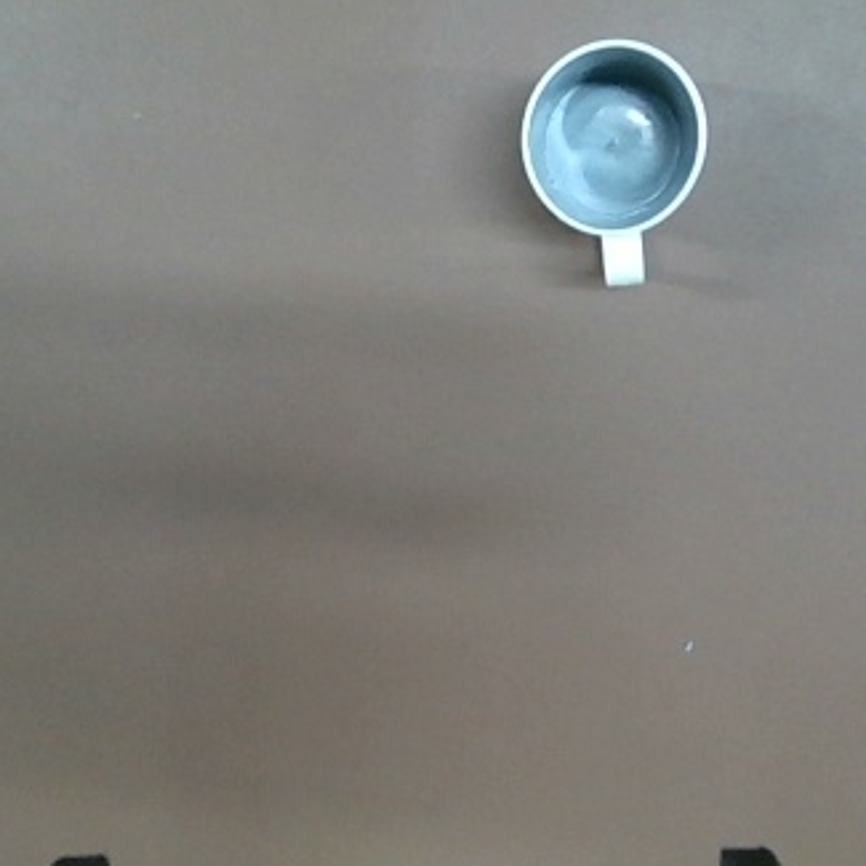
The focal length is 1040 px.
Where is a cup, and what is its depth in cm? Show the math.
Position in the image: (616, 121)
Edge pixels: (568, 225), (657, 52)
Apparent size = √((657 - 568)² + (225 - 52)²) = 195 px
Actual size ≈ 9.5 cm
Distance = focal length · actual size / apparent size = 1040 · 9.5 / 195 = 50.7 cm
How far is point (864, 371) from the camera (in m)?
0.576
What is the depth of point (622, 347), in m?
0.589
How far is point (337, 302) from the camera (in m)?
0.601
